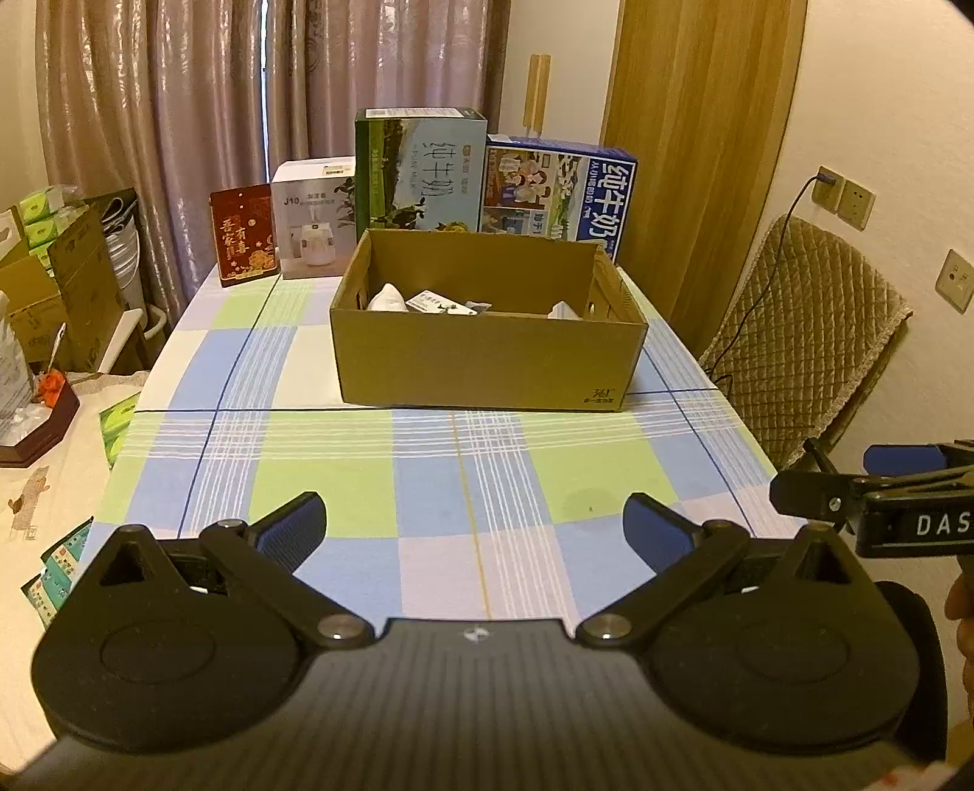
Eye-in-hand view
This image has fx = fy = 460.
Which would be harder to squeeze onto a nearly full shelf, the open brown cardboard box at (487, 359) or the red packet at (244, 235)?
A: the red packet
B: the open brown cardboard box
B: the open brown cardboard box
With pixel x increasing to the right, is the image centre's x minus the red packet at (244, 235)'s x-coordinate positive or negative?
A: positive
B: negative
A: positive
